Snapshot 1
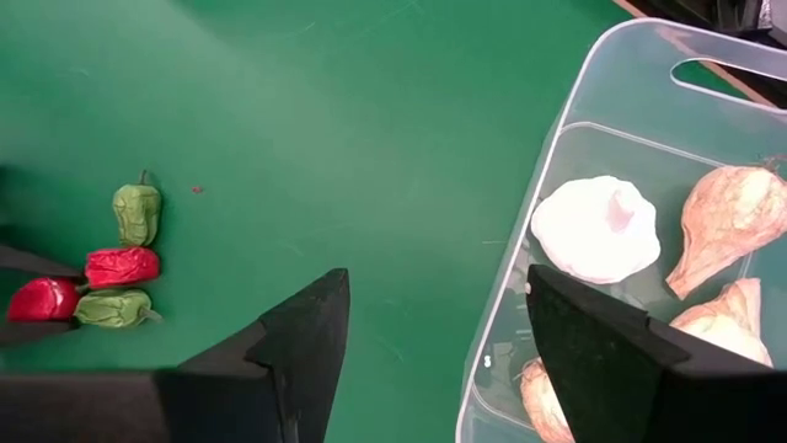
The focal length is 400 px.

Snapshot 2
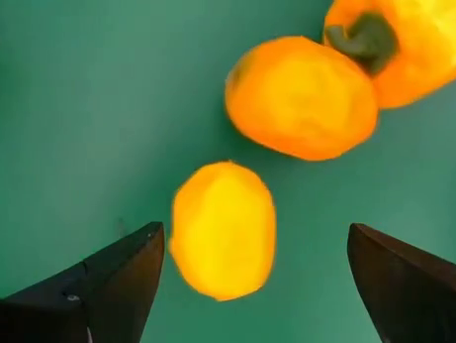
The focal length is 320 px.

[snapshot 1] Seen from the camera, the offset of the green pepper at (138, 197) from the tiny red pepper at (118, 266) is 6 millimetres to the right, 40 millimetres up and 8 millimetres forward.
